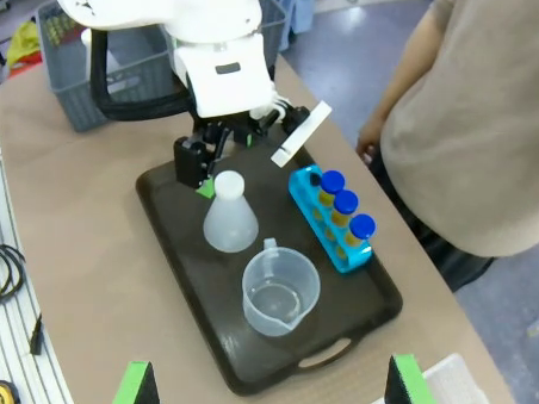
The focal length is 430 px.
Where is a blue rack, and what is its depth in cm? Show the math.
Pixel: (348, 258)
Opposite edges: (299, 170), (359, 266)
Apparent size = sqrt((359 - 299)^2 + (266 - 170)^2) = 113 px
Real size: about 17.4 cm
Depth = focal length * real size / apparent size = 430 * 17.4 / 113 = 66.2 cm
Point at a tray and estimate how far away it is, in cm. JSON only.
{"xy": [358, 302], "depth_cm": 64.1}
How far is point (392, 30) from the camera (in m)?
2.283
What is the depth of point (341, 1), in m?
2.358
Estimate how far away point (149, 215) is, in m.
0.645
